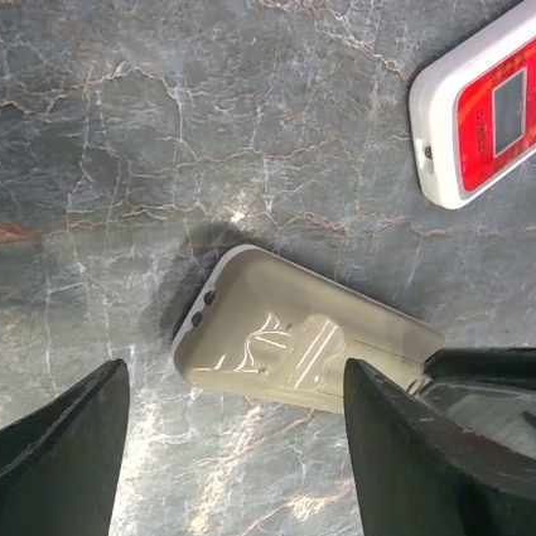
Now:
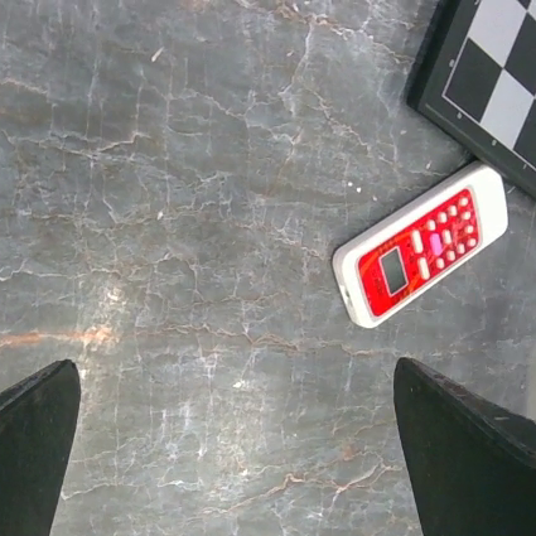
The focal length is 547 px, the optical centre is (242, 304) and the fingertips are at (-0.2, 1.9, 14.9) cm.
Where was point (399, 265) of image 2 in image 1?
[519, 103]
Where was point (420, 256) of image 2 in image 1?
out of view
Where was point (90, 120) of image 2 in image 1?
out of view
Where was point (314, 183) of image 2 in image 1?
out of view
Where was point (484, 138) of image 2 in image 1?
out of view
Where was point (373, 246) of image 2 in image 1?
[490, 66]
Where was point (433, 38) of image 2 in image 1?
out of view
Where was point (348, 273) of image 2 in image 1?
[439, 116]
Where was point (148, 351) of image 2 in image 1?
[96, 255]
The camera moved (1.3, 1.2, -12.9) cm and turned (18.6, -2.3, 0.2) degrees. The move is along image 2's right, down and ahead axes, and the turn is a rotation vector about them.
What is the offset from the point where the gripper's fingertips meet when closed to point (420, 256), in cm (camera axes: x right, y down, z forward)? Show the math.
In image 1: out of view, so can't triangulate
Estimated depth ≈ 33.0 cm
Right of the camera = (x - centre x) * depth / focal length = (420 - 242) * 33.0 / 547 = 10.7 cm
Down from the camera = (y - centre y) * depth / focal length = (256 - 304) * 33.0 / 547 = -2.9 cm
From the fingertips = (right, down, depth) - fingertips = (10.7, -2.9, 33.0) - (-0.2, 1.9, 14.9) = (10.9, -4.8, 18.1) cm
Is that point where the fingertips would close? no
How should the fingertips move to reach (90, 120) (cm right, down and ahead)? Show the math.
In image 1: out of view, so can't triangulate
Estimated depth ≈ 23.9 cm
Right of the camera = (x - centre x) * depth / focal length = (90 - 242) * 23.9 / 547 = -6.6 cm
Down from the camera = (y - centre y) * depth / focal length = (120 - 304) * 23.9 / 547 = -8.0 cm
From the fingertips = (right, down, depth) - fingertips = (-6.6, -8.0, 23.9) - (-0.2, 1.9, 14.9) = (-6.4, -9.9, 9.0) cm
Is that point where the fingertips would close? no
